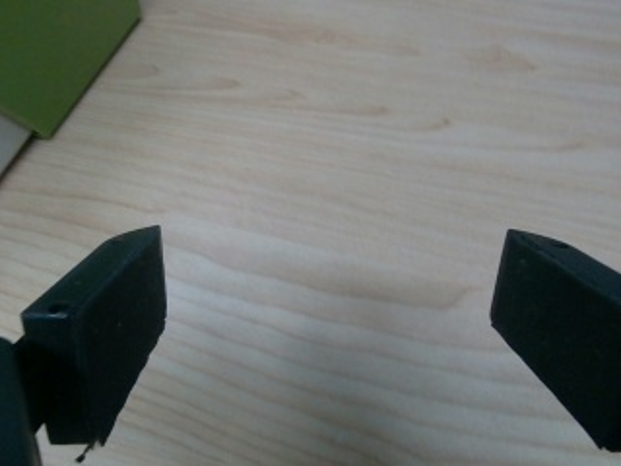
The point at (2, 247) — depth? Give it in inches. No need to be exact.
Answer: 7
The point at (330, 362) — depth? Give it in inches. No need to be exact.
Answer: 6
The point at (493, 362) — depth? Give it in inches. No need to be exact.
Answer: 6
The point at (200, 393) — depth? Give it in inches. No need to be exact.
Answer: 6
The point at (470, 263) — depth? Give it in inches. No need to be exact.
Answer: 7
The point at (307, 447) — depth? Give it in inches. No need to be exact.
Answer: 5
